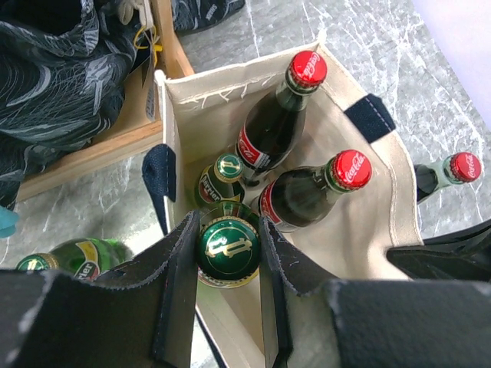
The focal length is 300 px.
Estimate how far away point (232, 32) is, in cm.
54.0
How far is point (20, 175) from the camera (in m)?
0.29
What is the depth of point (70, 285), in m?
0.03
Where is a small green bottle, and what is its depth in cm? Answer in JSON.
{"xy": [219, 184], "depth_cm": 32.0}
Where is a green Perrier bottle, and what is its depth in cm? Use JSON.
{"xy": [87, 257], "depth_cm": 31.2}
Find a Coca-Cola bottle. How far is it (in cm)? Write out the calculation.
Position in the image: (270, 133)
Endpoints: (259, 101), (301, 134)
Size in the image = √((301 − 259)² + (134 − 101)²) = 53 px
True size ≈ 5.3 cm
Distance from the camera = focal length × true size ÷ size in the image = 300 × 5.3 ÷ 53 = 30.0 cm
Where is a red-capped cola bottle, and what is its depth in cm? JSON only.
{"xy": [461, 168], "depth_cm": 26.3}
